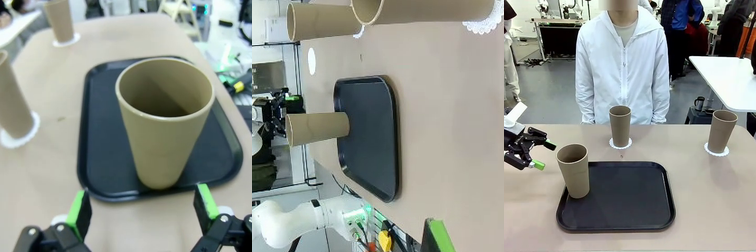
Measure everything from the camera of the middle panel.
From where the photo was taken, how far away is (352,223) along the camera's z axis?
1155 mm

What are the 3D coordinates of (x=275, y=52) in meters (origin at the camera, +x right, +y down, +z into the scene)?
(-1.419, -1.050, 4.402)

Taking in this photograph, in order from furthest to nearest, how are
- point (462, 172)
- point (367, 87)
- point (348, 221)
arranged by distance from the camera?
point (348, 221) > point (367, 87) > point (462, 172)

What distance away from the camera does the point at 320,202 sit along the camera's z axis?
1.17 m

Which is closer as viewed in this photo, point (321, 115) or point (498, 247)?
point (498, 247)

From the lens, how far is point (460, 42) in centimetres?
43.8

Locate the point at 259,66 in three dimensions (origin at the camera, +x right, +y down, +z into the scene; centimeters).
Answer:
(-162.6, -84.7, 430.6)

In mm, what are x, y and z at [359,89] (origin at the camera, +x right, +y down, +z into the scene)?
(-44, -85, 773)

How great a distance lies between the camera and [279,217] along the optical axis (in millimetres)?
1056

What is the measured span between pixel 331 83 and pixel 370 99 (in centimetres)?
28.7

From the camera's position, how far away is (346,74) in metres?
0.84

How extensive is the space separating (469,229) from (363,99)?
40.4 centimetres

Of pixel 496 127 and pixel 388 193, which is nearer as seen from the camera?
pixel 496 127

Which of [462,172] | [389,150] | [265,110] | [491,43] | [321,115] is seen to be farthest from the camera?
[265,110]

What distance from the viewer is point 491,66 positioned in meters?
0.39

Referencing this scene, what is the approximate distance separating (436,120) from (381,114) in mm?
183

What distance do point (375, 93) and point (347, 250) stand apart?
359.3 cm

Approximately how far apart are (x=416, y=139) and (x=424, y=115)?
0.05 metres

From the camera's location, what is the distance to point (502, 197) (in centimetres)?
39.7

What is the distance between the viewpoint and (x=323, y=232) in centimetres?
463.7

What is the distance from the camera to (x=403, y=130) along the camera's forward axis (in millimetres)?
611

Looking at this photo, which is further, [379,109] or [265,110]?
[265,110]

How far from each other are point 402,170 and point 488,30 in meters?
0.33
